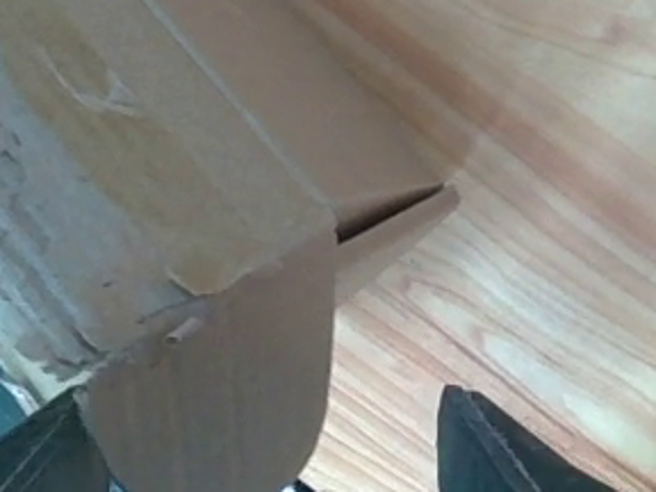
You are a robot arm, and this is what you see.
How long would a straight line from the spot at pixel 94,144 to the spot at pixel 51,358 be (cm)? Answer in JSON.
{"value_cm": 3.0}
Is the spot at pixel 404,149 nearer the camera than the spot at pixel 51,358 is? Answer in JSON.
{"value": false}
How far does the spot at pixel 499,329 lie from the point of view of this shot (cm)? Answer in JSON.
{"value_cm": 27.5}
